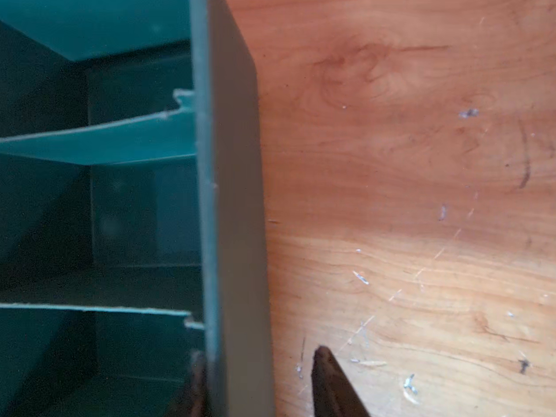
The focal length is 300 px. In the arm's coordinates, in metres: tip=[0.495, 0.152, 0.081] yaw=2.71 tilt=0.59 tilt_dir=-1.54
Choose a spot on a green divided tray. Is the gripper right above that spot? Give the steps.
Green divided tray: at (59, 250)
Going straight down, the gripper lands at: (296, 305)
Error right in the picture ≈ -0.123 m
Error up in the picture ≈ 0.026 m
Picture right, in the arm's axes = (cos(yaw), sin(yaw)) = (cos(2.71), sin(2.71)) = (-0.908, 0.418)
Picture up, in the arm's axes = (-sin(yaw), cos(yaw)) = (-0.418, -0.908)
Move = error right × picture right + error up × picture up = -0.123 × (-0.908, 0.418) + 0.026 × (-0.418, -0.908) = (0.101, -0.075) m
Target = tip + move = (0.495, 0.152) + (0.101, -0.075) = (0.596, 0.077) m
Length of the move = √(0.101² + (-0.075)²) = 0.126 m
Lined up (within 0.02 m)? 0.126 ≥ 0.02, so no
